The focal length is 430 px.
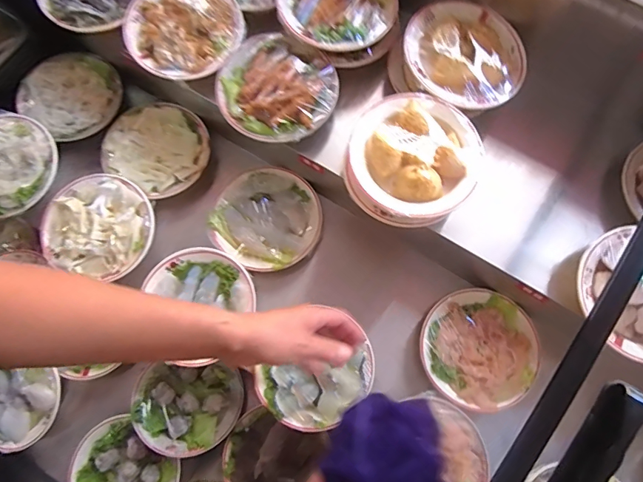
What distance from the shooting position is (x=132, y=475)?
0.620 metres

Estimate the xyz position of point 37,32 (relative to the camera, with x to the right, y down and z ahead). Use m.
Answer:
(-0.442, -0.324, 0.687)

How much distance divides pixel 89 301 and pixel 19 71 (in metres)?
0.553

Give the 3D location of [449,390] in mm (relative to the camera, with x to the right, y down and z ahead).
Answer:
(166, 194, 555)

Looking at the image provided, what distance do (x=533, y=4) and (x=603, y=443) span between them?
1.708 ft

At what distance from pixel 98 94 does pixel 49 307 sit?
1.516 feet

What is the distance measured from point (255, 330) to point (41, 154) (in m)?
0.471

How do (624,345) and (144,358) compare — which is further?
(624,345)

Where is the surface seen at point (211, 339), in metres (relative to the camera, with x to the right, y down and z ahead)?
(-0.096, 0.086, 0.380)

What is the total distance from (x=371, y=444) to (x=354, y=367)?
0.613ft

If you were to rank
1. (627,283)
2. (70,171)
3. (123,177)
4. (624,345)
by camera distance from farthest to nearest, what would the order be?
(70,171)
(123,177)
(624,345)
(627,283)

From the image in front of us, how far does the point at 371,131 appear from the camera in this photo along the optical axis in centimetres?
49.4

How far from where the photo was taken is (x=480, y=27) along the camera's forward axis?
523mm

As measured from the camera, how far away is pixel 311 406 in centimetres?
54.6

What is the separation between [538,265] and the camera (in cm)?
70.2

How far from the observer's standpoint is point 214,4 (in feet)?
1.942

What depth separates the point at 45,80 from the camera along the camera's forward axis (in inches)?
26.71

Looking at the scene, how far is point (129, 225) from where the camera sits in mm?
603

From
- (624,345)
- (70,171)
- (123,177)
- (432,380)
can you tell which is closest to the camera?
(624,345)

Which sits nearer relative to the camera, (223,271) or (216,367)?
(223,271)

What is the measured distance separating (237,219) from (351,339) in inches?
9.86

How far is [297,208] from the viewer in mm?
619

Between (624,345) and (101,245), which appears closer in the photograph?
(624,345)
